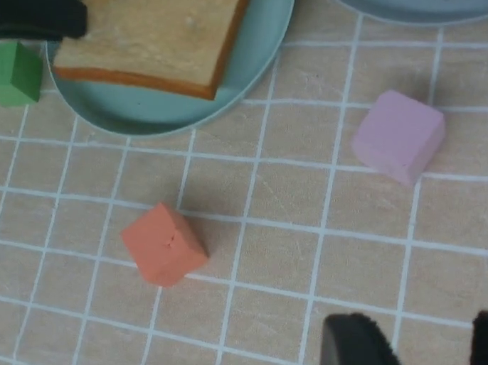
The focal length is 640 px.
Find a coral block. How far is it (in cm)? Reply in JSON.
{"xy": [164, 244], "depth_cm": 38.5}
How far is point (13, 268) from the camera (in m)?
0.466
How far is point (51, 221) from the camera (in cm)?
46.3
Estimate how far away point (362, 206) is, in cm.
37.7
